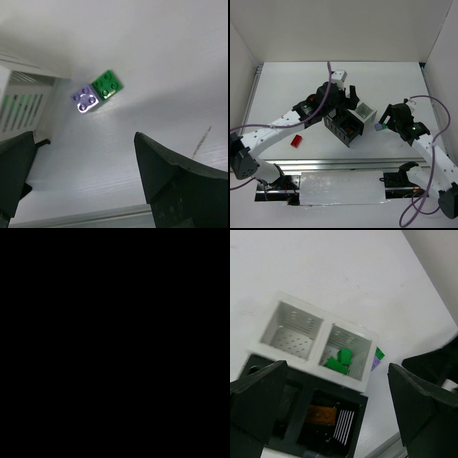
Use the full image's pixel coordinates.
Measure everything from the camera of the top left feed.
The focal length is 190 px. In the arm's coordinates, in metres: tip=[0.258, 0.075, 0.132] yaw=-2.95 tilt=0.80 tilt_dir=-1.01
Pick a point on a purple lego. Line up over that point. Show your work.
Purple lego: at (86, 100)
Where the gripper would land: (118, 114)
Error right in the picture ≈ -0.037 m
Error up in the picture ≈ 0.020 m
Picture right, in the arm's axes = (cos(yaw), sin(yaw)) = (cos(-2.95), sin(-2.95)) = (-0.982, -0.190)
Picture up, in the arm's axes = (-sin(yaw), cos(yaw)) = (0.190, -0.982)
Move = error right · picture right + error up · picture up = -0.037 · (-0.982, -0.190) + 0.020 · (0.190, -0.982) = (0.040, -0.013) m
New position = tip + move = (0.258, 0.075) + (0.040, -0.013) = (0.298, 0.062) m
Distance to move = √(0.040² + (-0.013)²) = 0.042 m
Lined up before the move (within 0.02 m)? 0.042 ≥ 0.02, so no
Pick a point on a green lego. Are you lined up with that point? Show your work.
Green lego: at (107, 84)
Where the gripper would land: (118, 114)
Error right in the picture ≈ -0.014 m
Error up in the picture ≈ 0.042 m
Picture right, in the arm's axes = (cos(yaw), sin(yaw)) = (cos(-2.95), sin(-2.95)) = (-0.982, -0.190)
Picture up, in the arm's axes = (-sin(yaw), cos(yaw)) = (0.190, -0.982)
Move = error right · picture right + error up · picture up = -0.014 · (-0.982, -0.190) + 0.042 · (0.190, -0.982) = (0.022, -0.039) m
New position = tip + move = (0.258, 0.075) + (0.022, -0.039) = (0.280, 0.036) m
Distance to move = √(0.022² + (-0.039)²) = 0.045 m
Lined up (within 0.02 m)? 0.045 ≥ 0.02, so no
